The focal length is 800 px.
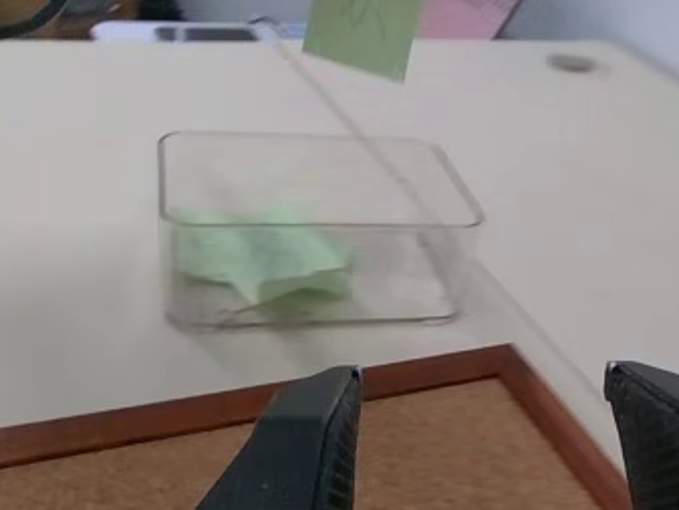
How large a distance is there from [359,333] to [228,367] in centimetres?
6.6

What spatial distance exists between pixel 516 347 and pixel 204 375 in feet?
0.484

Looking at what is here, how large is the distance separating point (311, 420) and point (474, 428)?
0.243 meters

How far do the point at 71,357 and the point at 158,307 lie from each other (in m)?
0.053

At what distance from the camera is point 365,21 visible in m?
0.321

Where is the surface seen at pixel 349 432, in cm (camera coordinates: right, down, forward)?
(0.1, 1.9, 8.2)

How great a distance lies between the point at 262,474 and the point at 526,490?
23.2cm

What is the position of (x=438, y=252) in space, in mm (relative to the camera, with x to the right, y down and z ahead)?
(49, 0, 393)

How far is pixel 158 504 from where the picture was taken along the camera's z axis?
269 mm

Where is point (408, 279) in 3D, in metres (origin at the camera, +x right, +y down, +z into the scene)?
(0.035, 0.013, 0.411)

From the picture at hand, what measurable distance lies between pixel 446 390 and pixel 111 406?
0.448 feet

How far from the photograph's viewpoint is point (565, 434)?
304 millimetres

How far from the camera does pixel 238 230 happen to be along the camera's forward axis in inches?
14.09

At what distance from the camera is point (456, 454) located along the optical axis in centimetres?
29.3

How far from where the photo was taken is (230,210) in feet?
1.474

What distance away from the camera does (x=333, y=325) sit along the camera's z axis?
0.384 meters

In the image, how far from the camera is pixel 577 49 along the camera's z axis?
0.849 meters

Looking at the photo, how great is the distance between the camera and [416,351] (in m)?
0.369
